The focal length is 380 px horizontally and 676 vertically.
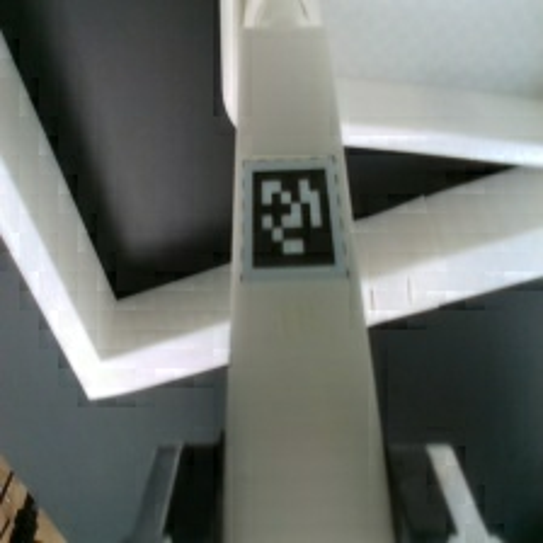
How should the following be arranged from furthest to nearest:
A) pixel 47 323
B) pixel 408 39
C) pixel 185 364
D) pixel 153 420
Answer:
1. pixel 153 420
2. pixel 47 323
3. pixel 185 364
4. pixel 408 39

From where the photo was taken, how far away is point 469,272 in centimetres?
20.9

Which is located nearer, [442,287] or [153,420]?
[442,287]

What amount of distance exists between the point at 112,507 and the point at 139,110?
0.260 m

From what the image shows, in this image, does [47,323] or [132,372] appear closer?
[132,372]

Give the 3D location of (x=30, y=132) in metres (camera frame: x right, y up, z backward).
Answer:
(-0.131, 0.040, -0.204)

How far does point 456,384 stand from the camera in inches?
11.55

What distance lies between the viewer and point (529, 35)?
18.7cm

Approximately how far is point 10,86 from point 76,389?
15.6 centimetres

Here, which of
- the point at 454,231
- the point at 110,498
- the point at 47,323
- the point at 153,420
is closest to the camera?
the point at 454,231

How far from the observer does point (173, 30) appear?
19.2 cm

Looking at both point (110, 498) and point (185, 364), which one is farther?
point (110, 498)

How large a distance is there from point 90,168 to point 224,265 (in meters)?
0.085

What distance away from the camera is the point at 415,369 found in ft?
0.944

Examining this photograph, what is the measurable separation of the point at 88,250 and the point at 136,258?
0.093 feet

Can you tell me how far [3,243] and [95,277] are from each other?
2.40 inches

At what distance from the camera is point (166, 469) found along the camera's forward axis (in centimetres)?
8.0

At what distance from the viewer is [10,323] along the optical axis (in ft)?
0.908

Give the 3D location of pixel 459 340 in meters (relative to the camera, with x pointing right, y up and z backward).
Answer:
(0.132, -0.030, -0.275)

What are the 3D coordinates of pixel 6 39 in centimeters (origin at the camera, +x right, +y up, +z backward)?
(-13.7, 6.5, -19.5)

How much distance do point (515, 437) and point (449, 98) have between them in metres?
0.212

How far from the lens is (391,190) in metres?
0.226

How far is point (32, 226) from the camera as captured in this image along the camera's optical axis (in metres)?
0.202
